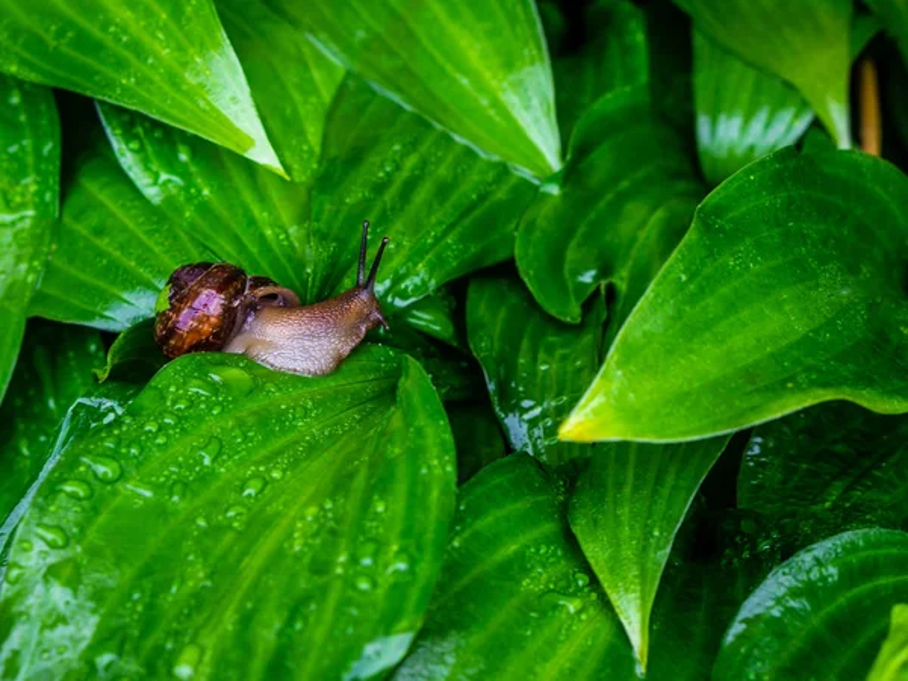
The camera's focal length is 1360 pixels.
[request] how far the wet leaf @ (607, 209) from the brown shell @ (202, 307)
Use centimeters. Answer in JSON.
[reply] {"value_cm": 7.9}
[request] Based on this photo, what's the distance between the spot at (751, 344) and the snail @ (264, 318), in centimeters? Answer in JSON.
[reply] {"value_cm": 8.5}
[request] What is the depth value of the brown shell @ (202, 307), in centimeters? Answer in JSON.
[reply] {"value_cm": 22.5}
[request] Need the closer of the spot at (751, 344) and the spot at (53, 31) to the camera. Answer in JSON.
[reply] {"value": "spot at (751, 344)"}
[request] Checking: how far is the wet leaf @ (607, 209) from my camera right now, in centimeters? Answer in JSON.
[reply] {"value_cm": 25.6}
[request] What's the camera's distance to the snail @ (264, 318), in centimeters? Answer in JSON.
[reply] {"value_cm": 23.6}
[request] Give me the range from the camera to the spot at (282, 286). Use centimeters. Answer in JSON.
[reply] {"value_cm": 24.0}
